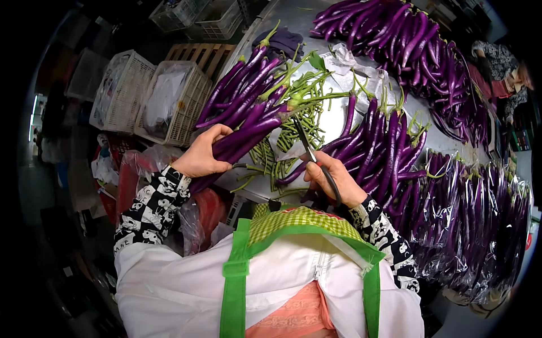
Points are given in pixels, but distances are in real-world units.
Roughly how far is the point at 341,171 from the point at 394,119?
0.253 metres

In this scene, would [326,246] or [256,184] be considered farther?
[256,184]

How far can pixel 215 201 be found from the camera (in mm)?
556

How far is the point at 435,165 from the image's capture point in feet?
1.373

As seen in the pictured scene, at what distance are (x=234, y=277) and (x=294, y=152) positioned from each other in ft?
1.284

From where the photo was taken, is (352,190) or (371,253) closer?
(371,253)

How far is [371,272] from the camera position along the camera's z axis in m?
0.169

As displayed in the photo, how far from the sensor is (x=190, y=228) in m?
0.432

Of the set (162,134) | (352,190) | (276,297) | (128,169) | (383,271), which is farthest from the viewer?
(162,134)

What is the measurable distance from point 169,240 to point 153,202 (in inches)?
27.05

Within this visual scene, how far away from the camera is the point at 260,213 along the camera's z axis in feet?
1.634

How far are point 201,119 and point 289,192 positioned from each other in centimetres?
34.8

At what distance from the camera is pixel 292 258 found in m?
0.195

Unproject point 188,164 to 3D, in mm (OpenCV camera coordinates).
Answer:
(-171, -7, 290)

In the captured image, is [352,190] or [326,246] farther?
[352,190]

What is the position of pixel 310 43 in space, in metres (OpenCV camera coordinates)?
(0.111, -0.465, 0.514)

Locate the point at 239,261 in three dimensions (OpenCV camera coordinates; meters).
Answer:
(-0.048, 0.107, 0.176)

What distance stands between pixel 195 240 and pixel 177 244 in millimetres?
461

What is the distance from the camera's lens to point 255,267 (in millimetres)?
177

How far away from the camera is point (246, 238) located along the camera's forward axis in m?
0.224

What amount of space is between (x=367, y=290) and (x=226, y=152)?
338mm

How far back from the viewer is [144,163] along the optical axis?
0.458 metres

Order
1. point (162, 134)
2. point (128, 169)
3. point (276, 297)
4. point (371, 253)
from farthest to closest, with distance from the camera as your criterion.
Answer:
point (162, 134) → point (128, 169) → point (371, 253) → point (276, 297)
